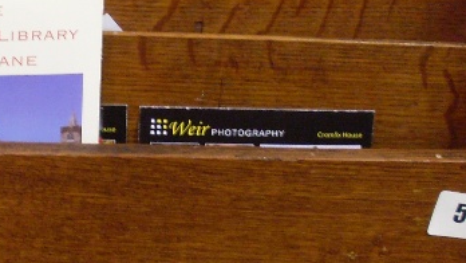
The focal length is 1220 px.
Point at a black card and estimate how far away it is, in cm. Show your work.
Location: (253, 128)
Opposite edges: (138, 125), (374, 130)
Apparent size = sqrt((374 - 138)^2 + (130 - 125)^2) = 236 px
Actual size: about 10.4 cm
Distance from the camera = focal length * actual size / apparent size = 1220 * 10.4 / 236 = 53.8 cm
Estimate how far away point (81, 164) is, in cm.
50.0
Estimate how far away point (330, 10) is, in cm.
57.2
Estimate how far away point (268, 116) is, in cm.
53.5
